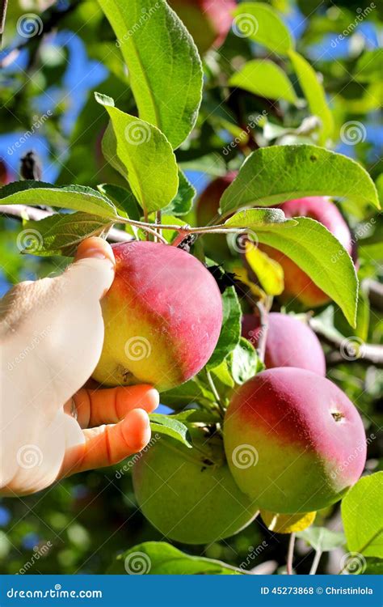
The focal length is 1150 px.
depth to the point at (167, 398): 0.633 m
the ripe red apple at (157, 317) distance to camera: 0.517 m
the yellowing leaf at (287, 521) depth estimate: 0.636 m
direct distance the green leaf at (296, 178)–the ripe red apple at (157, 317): 0.122 m
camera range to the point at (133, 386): 0.535 m
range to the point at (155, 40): 0.563 m
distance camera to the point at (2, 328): 0.500 m
